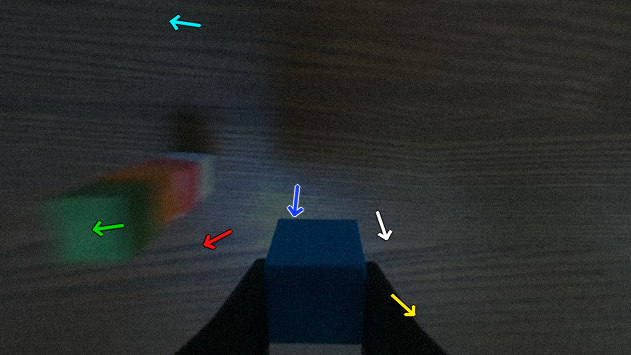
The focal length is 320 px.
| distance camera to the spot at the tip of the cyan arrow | 183 mm |
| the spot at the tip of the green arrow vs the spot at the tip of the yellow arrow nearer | the spot at the tip of the green arrow |
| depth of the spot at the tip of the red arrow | 218 mm |
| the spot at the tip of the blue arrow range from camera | 213 mm |
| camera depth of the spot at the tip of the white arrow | 218 mm |
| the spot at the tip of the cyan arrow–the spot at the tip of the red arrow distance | 139 mm |
